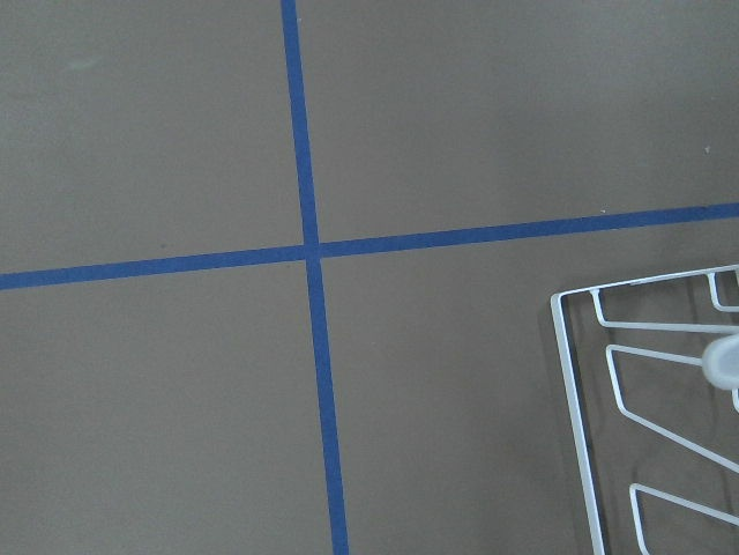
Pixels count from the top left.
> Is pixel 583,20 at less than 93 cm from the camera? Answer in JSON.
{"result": true}
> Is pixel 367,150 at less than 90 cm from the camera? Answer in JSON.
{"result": true}
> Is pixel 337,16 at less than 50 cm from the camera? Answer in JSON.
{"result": true}
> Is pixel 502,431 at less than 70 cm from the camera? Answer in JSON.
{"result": true}
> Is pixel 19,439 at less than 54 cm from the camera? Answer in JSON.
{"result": true}
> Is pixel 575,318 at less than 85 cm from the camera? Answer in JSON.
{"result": true}
